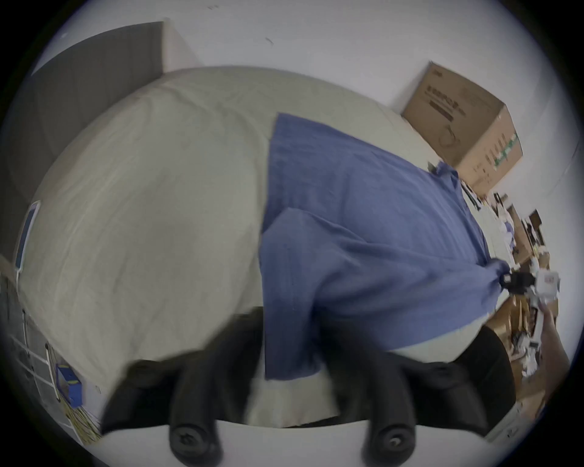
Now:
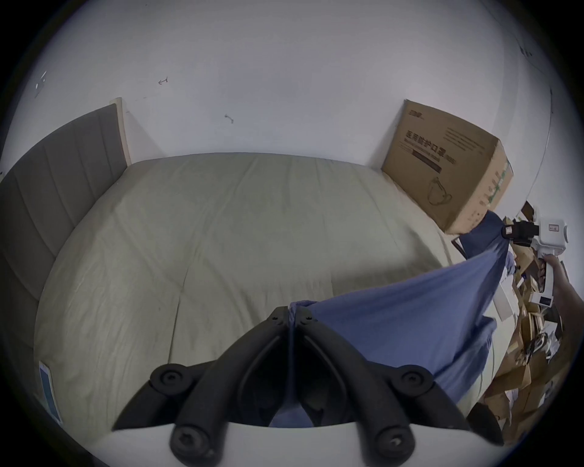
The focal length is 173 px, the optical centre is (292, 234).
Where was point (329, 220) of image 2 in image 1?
[350, 109]
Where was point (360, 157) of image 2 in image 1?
[383, 98]
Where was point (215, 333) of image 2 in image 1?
[253, 121]
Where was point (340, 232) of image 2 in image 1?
[358, 116]
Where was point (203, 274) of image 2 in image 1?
[247, 101]
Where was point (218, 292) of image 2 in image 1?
[259, 107]
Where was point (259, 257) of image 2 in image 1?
[294, 103]
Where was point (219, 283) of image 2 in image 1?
[261, 105]
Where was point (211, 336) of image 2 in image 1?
[249, 121]
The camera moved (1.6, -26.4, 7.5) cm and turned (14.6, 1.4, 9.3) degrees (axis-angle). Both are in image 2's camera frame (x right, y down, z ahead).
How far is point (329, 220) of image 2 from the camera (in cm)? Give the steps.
Match in image 1: (350, 109)
Lens distortion: too large to triangulate
Depth by eye: about 45.8 cm
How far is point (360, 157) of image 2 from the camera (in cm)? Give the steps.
Match in image 1: (383, 98)
Lens distortion: too large to triangulate
Depth by eye: about 92.0 cm
